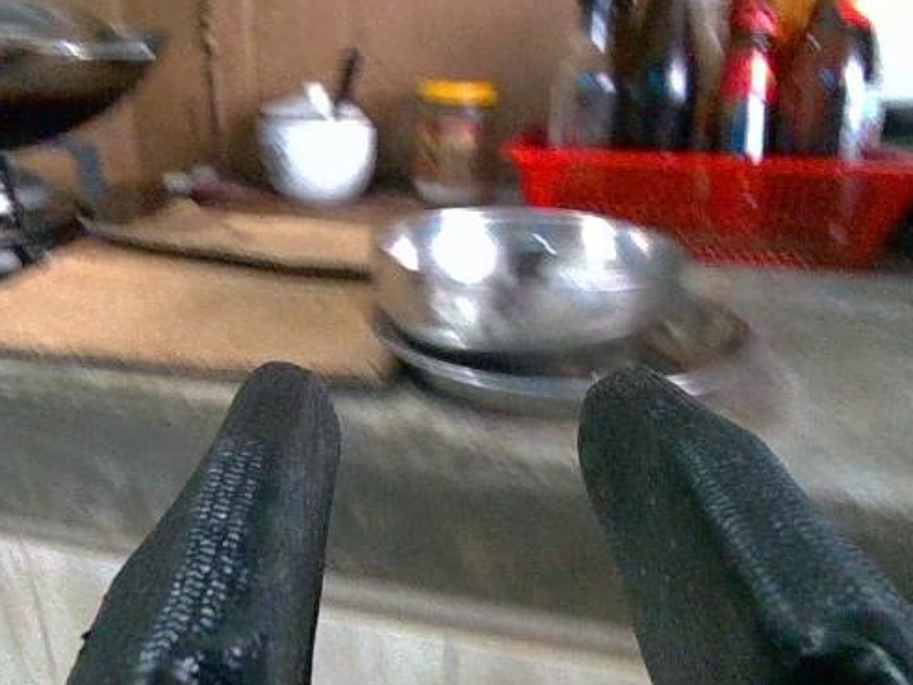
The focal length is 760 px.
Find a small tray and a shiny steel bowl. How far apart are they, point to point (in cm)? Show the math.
Small tray: pixel (700, 346), depth ≈ 33.8 cm
Shiny steel bowl: pixel (605, 290), depth ≈ 30.2 cm
Offset across the image ≈ 5.7 cm
Depth offset = 33.8 − 30.2 = 3.6 cm
Distance = √(offset across the image² + depth offset²) = √(5.7² + 3.6²) = 6.7 cm
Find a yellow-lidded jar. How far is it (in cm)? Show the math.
Location: (457, 110)
Opposite edges: (415, 141), (488, 144)
Size in the image = √((488 − 415)² + (144 − 141)²) = 73 px
Actual size ≈ 7.0 cm
Distance = focal length × actual size / size in the image = 760 × 7.0 / 73 = 72.9 cm
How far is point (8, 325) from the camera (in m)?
0.403
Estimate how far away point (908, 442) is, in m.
0.314
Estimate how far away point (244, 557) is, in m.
0.061
